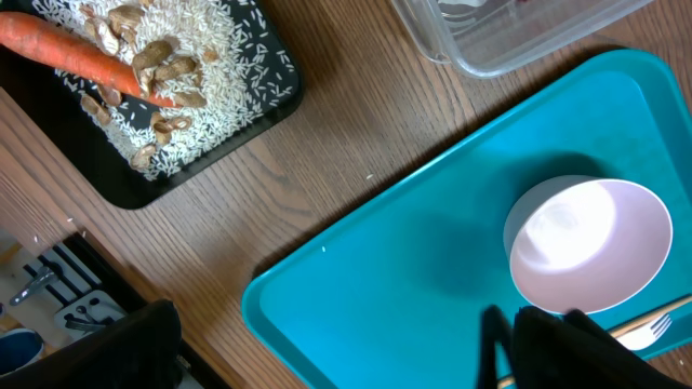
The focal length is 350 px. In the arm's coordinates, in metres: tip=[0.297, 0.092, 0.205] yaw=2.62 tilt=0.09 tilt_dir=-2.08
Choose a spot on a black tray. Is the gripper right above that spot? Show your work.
Black tray: pixel (29, 81)
Going straight down, the gripper lands at: (347, 145)
Offset right in the image ≈ -0.249 m
Offset up in the image ≈ 0.050 m
Image right, in the arm's axes = (cos(yaw), sin(yaw)) = (cos(2.62), sin(2.62)) = (-0.867, 0.498)
Image up, in the arm's axes = (-sin(yaw), cos(yaw)) = (-0.498, -0.867)
Move = offset right × image right + offset up × image up = -0.249 × (-0.867, 0.498) + 0.050 × (-0.498, -0.867) = (0.191, -0.167) m
Target = tip + move = (0.297, 0.092) + (0.191, -0.167) = (0.488, -0.075) m
Distance to move = √(0.191² + (-0.167)²) = 0.254 m
Lined up (within 0.02 m)? 0.254 ≥ 0.02, so no
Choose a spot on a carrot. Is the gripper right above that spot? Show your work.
Carrot: pixel (44, 43)
Going straight down, the gripper lands at: (347, 145)
Offset right in the image ≈ -0.215 m
Offset up in the image ≈ 0.077 m
Image right, in the arm's axes = (cos(yaw), sin(yaw)) = (cos(2.62), sin(2.62)) = (-0.867, 0.498)
Image up, in the arm's axes = (-sin(yaw), cos(yaw)) = (-0.498, -0.867)
Move = offset right × image right + offset up × image up = -0.215 × (-0.867, 0.498) + 0.077 × (-0.498, -0.867) = (0.148, -0.174) m
Target = tip + move = (0.297, 0.092) + (0.148, -0.174) = (0.445, -0.082) m
Distance to move = √(0.148² + (-0.174)²) = 0.228 m
Lined up (within 0.02 m)? 0.228 ≥ 0.02, so no
